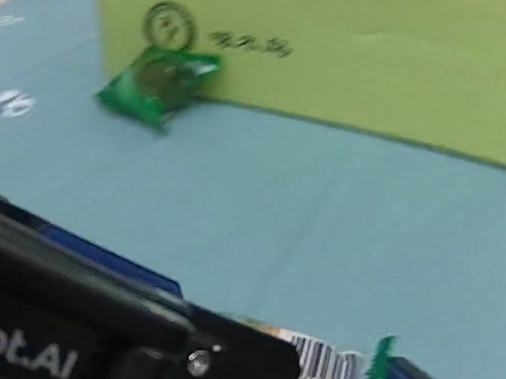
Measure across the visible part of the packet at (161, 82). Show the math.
True size ~ 3.8 cm
Opposite edges: (137, 58), (185, 105)
Size in the image = sqrt((185 - 137)**2 + (105 - 58)**2) = 67 px
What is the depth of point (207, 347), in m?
0.101
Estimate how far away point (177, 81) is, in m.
0.294
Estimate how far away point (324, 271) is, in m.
0.203
